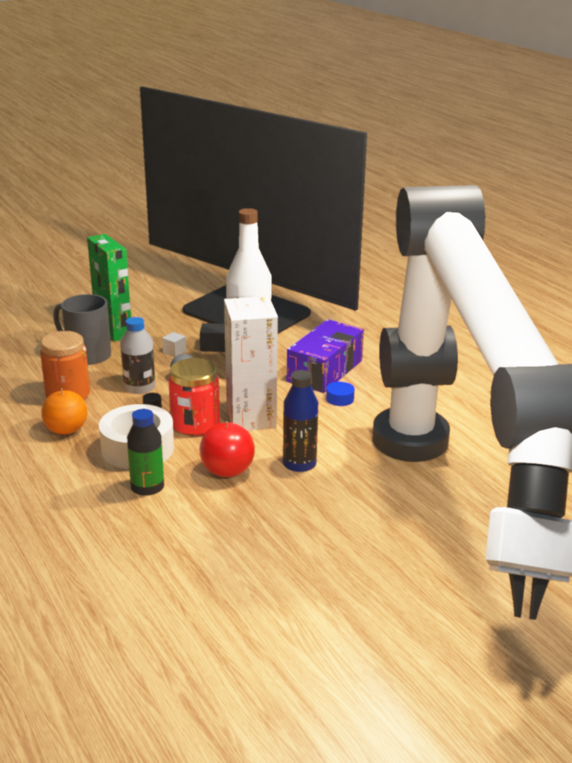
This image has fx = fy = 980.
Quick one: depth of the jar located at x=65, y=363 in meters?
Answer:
1.60
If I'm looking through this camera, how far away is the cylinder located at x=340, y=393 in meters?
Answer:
1.64
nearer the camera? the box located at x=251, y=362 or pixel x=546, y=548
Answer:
pixel x=546, y=548
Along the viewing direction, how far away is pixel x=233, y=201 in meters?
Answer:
1.87
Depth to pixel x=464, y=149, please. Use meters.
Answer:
3.01
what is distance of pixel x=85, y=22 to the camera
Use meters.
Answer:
4.92
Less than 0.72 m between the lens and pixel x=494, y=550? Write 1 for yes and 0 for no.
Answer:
0
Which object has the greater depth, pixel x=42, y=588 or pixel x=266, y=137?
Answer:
pixel x=266, y=137
